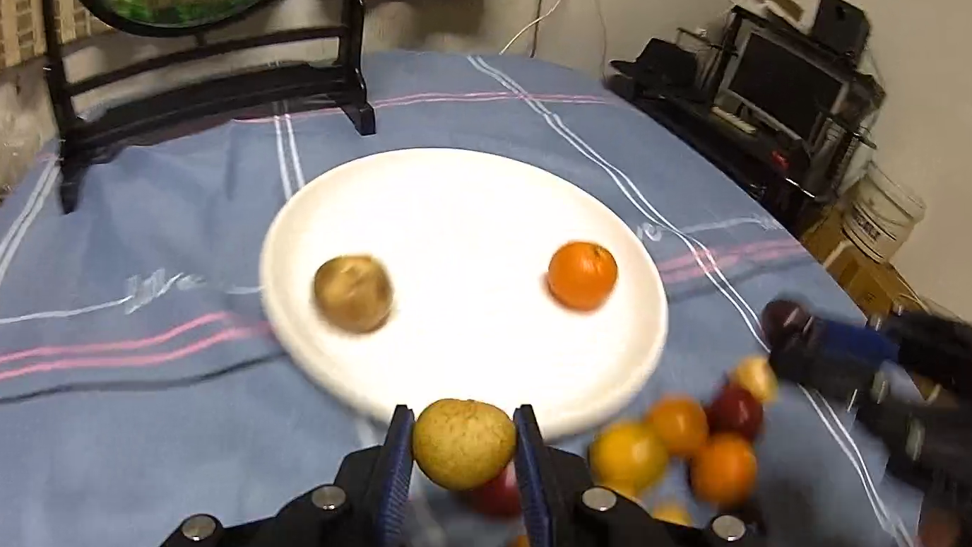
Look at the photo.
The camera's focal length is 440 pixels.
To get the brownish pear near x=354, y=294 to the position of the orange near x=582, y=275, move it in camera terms 13.0 cm right, 1.3 cm up and 3.7 cm forward.
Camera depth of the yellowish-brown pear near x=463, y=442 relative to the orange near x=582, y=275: closer.
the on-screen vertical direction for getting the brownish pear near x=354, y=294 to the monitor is up
